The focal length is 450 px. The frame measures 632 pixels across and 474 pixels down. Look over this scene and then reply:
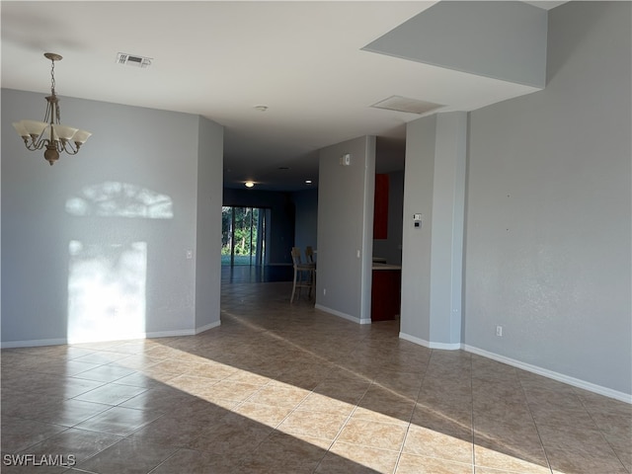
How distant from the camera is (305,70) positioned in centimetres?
413

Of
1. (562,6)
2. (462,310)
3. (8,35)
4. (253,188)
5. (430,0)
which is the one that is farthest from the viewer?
(253,188)

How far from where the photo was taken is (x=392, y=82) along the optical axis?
444 centimetres

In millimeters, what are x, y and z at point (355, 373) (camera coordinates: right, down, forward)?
(399, 1366, 4527)

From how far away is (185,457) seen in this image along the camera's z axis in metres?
2.75

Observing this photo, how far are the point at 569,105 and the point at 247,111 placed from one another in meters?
3.56

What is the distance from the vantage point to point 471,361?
5035 mm

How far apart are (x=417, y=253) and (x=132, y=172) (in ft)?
12.2

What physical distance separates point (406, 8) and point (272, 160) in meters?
6.92

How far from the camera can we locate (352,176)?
737 cm

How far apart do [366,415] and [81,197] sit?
4075mm

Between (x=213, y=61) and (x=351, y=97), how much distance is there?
159cm

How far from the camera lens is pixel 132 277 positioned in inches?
221

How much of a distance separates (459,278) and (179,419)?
3637 mm

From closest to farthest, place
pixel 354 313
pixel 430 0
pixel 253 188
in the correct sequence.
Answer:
pixel 430 0
pixel 354 313
pixel 253 188

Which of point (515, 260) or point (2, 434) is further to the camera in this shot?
point (515, 260)

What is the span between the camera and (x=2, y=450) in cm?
276

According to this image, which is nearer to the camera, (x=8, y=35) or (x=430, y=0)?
(x=430, y=0)

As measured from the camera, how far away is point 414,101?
5.09 meters

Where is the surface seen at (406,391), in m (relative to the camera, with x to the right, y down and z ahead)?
(0.81, 1.38, 4.05)

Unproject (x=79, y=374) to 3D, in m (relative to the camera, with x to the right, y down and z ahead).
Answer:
(-2.21, 1.29, 4.23)

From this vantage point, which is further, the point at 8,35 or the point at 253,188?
the point at 253,188

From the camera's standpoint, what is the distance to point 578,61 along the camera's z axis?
173 inches
